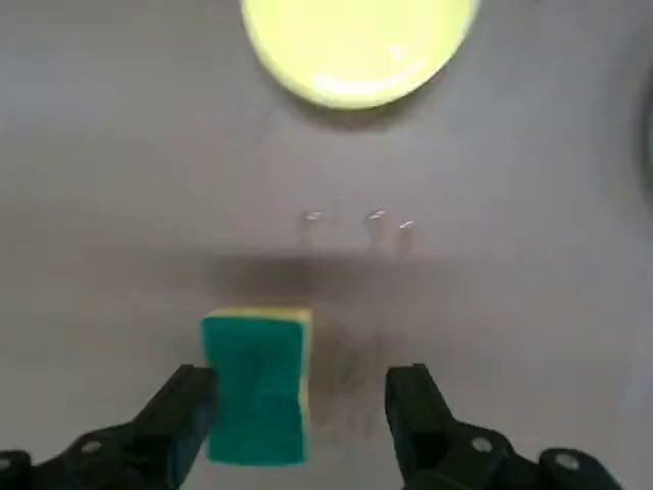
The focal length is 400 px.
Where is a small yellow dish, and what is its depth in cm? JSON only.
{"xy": [341, 53], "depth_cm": 23.9}
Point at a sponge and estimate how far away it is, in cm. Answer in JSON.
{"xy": [257, 347], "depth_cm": 24.0}
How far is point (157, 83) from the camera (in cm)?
26.0
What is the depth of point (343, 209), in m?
0.26
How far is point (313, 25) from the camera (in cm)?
23.8
